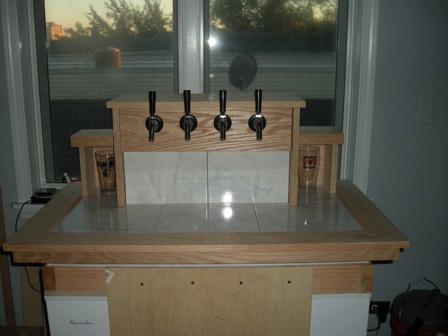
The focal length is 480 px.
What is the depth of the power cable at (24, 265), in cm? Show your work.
Edge pixels: (25, 201), (36, 291)
Real size: about 35.3 cm
Size in pixels = sqrt((36 - 25)^2 + (291 - 201)^2) = 91 px
Distance from the camera = focal length * real size / size in pixels = 480 * 35.3 / 91 = 186.2 cm
